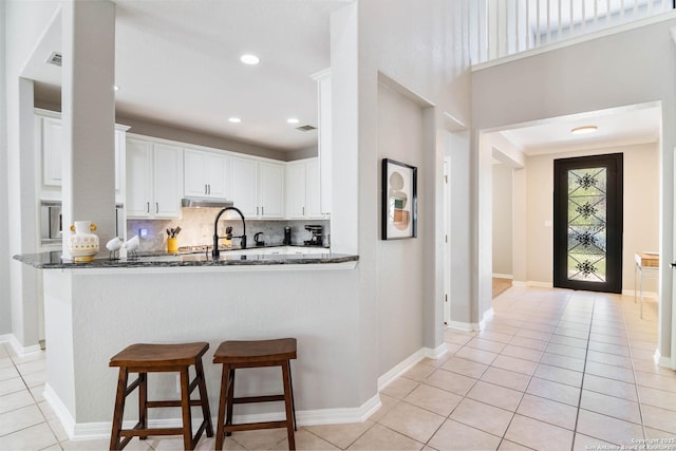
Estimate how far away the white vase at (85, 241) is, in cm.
193.6
